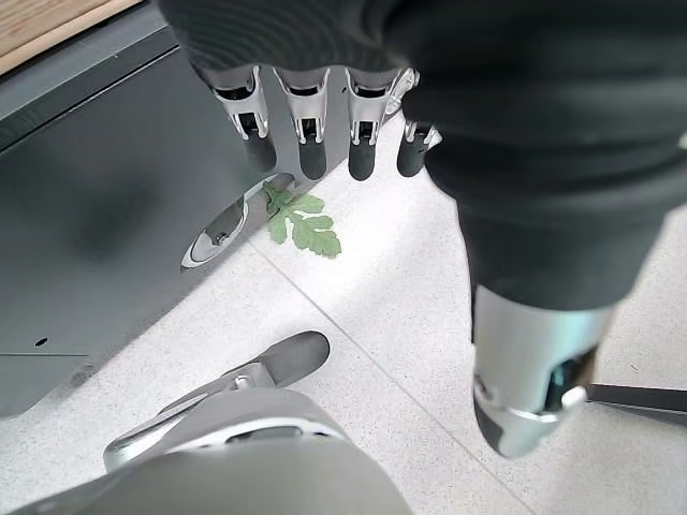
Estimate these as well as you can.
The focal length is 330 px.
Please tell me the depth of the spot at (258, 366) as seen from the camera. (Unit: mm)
366 millimeters.
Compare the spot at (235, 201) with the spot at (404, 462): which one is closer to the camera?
The spot at (235, 201).
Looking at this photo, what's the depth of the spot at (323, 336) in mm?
569 millimeters.
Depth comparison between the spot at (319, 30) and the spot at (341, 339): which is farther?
The spot at (341, 339).
